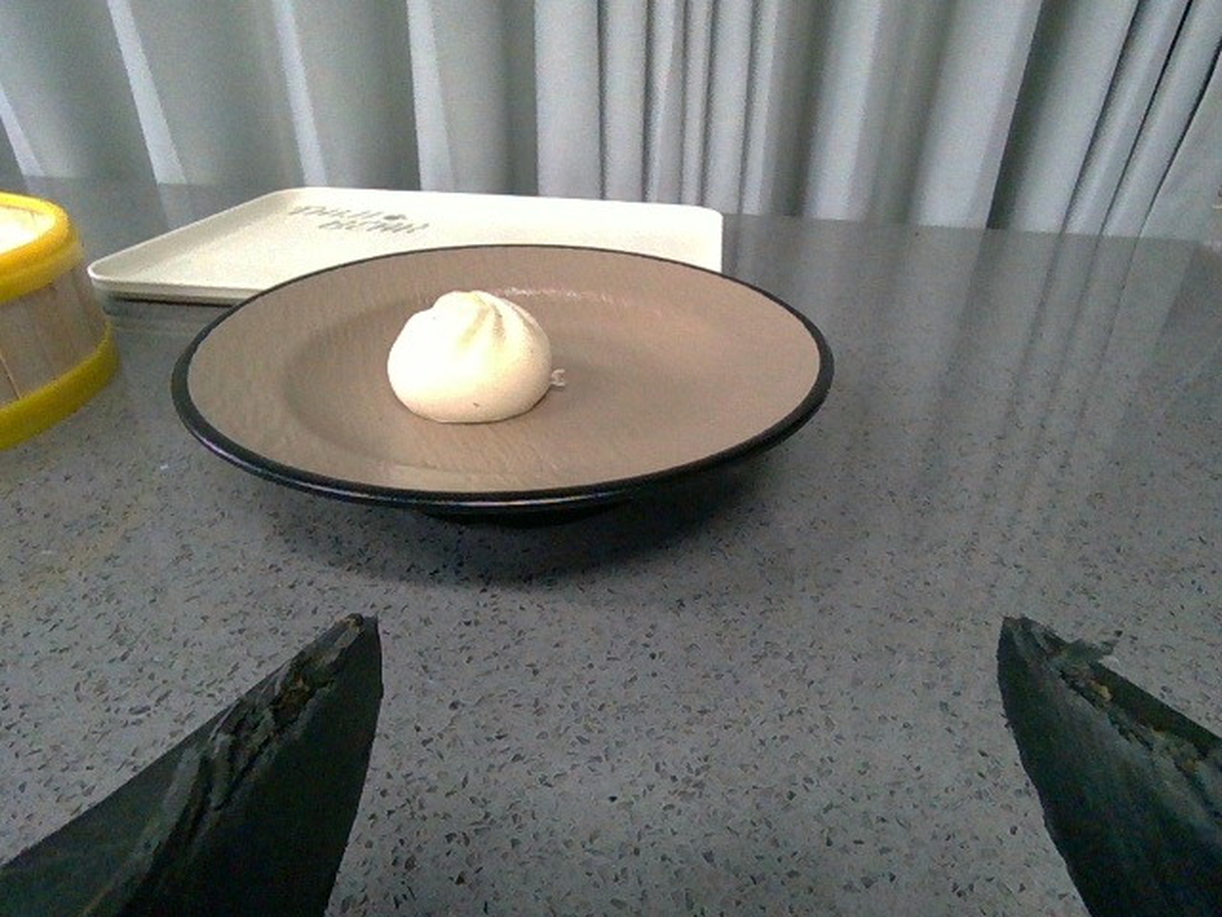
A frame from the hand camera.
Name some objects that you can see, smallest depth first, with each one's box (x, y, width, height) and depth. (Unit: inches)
- brown plate: [172, 245, 660, 269]; 11.8 in
- yellow and brown container: [0, 193, 116, 256]; 12.1 in

